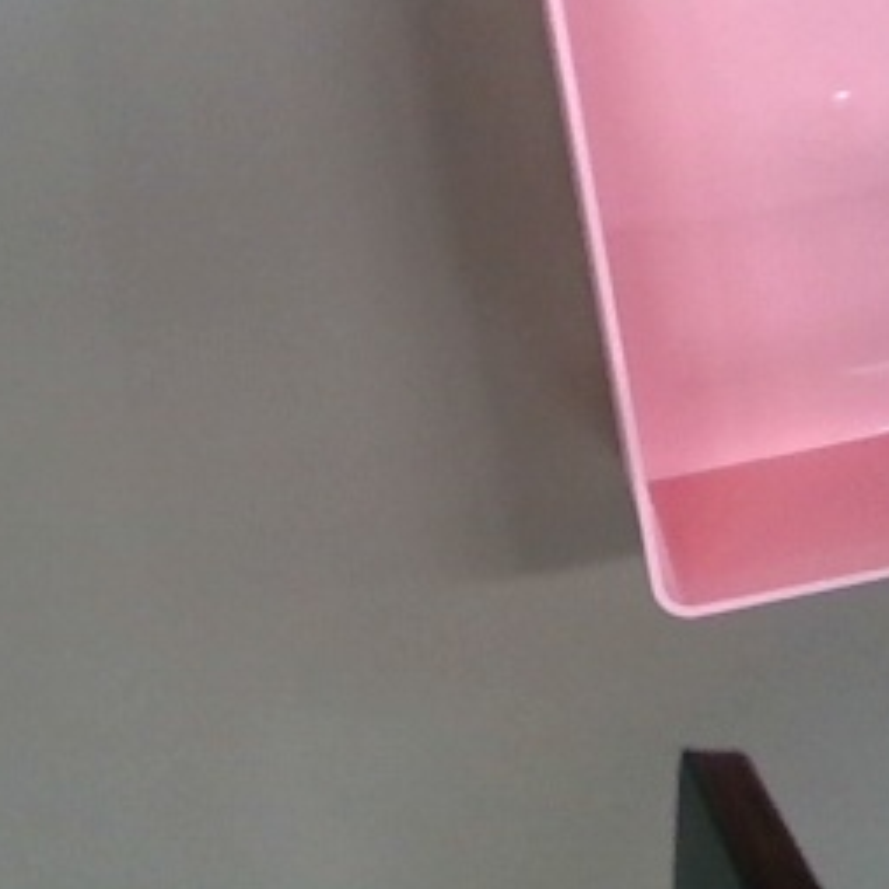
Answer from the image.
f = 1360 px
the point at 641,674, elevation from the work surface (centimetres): 0.0
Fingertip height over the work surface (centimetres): 41.2
